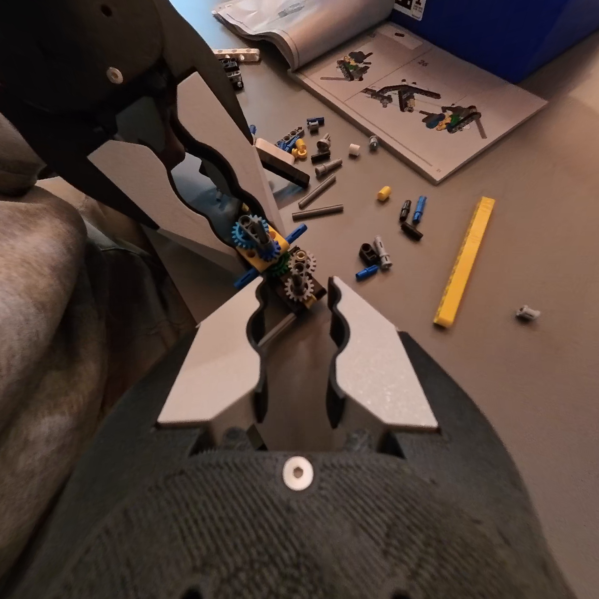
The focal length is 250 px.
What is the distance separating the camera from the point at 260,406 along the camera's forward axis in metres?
0.074

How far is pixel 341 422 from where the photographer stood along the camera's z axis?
0.077 m

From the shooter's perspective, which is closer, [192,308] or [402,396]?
[402,396]

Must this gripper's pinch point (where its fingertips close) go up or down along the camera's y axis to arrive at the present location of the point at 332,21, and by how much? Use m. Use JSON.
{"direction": "up", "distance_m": 0.251}

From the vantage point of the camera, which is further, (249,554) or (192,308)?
(192,308)

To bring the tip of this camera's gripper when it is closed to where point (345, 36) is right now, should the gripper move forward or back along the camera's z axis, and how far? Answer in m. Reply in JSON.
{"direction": "forward", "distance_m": 0.100}

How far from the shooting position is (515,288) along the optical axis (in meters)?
0.159

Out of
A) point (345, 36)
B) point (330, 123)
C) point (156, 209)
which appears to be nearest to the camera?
point (156, 209)

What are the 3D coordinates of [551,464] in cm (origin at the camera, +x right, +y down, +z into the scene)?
(12.5, 8.2, 12.5)

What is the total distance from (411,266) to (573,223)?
0.371 ft

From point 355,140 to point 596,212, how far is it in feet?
0.588

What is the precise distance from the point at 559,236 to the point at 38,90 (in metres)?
0.289

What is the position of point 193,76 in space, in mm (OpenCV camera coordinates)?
(-53, -111, 125)

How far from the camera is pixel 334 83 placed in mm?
241

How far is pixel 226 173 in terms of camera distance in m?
0.149

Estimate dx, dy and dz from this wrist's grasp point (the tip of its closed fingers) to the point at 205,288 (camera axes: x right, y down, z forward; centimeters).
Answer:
(-6.7, 0.7, 2.7)

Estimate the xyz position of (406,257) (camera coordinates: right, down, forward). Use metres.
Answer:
(0.074, -0.029, 0.174)

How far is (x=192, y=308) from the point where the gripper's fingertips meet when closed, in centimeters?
8.1

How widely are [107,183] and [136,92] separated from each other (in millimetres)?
46

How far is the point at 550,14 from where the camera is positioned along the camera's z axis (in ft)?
0.585

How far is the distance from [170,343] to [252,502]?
191mm

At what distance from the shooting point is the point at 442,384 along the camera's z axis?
0.238 feet

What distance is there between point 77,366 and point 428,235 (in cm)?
24.9

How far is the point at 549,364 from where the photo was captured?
14.1 centimetres

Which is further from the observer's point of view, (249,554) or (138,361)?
(138,361)

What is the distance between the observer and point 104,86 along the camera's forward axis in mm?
109

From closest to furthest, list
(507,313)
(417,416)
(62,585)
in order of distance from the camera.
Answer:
1. (62,585)
2. (417,416)
3. (507,313)
